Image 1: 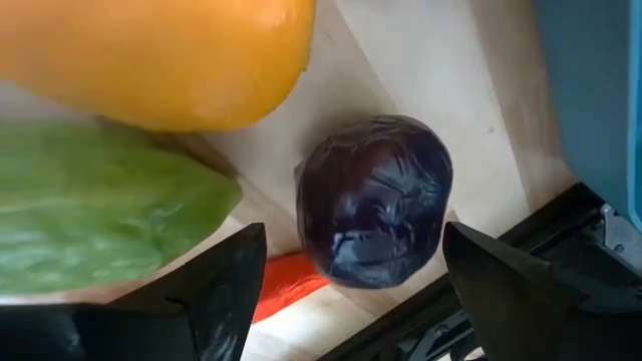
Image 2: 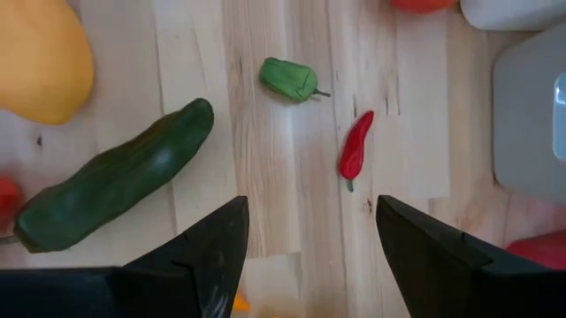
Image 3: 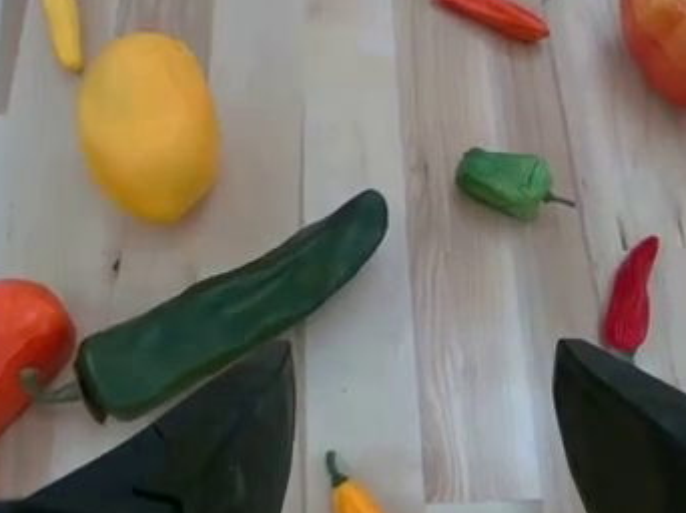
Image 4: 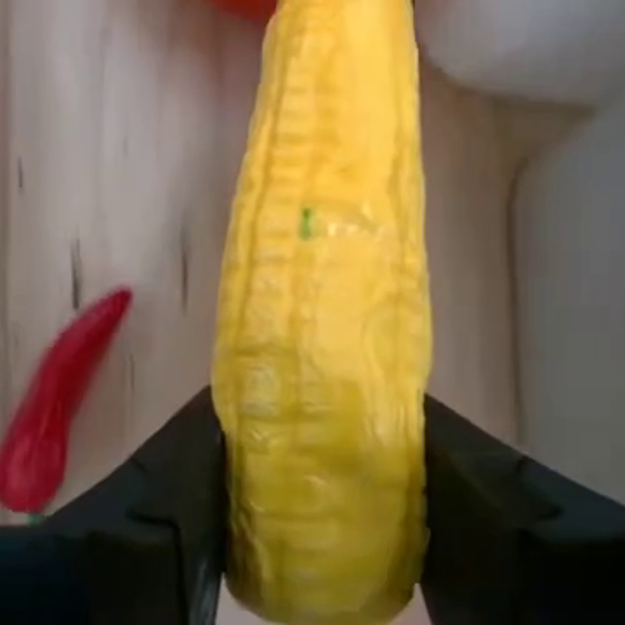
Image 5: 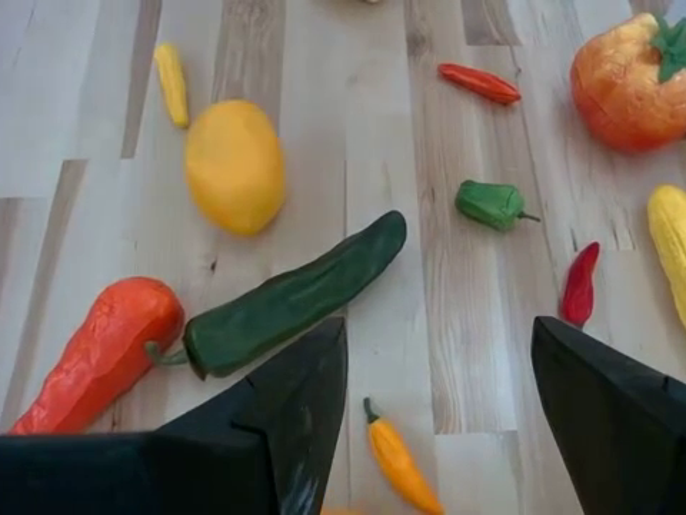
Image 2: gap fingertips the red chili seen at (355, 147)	11.5 cm
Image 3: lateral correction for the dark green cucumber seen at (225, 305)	6.1 cm to the left
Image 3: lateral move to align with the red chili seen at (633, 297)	9.6 cm to the right
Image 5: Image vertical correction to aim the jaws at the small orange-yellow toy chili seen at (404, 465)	down
